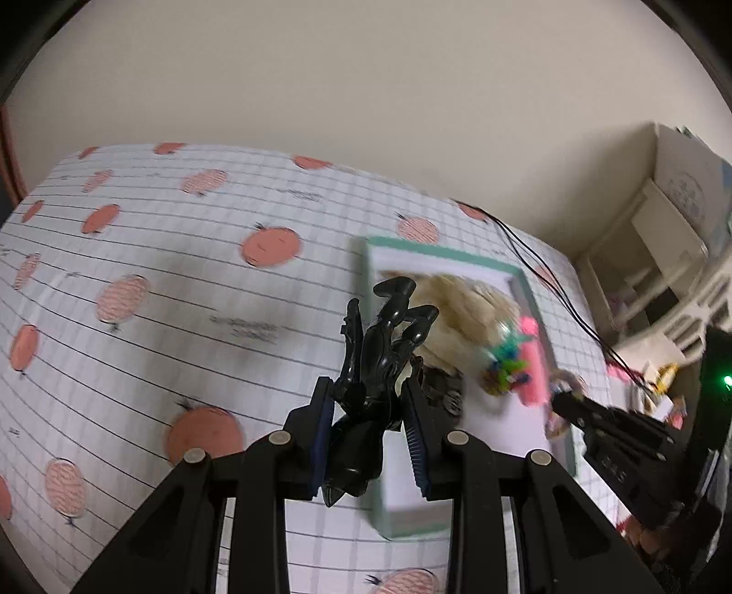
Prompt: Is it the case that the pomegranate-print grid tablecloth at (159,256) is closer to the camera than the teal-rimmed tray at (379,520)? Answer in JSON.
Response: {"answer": false}

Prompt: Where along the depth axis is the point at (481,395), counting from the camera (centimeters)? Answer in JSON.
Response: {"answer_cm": 26.5}

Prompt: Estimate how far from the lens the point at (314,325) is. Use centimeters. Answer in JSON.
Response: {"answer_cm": 26.3}

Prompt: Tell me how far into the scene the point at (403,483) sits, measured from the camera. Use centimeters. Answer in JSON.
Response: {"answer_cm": 20.4}

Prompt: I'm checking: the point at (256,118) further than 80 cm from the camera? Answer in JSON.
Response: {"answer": false}

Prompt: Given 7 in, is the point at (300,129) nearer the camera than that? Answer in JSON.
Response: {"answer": false}

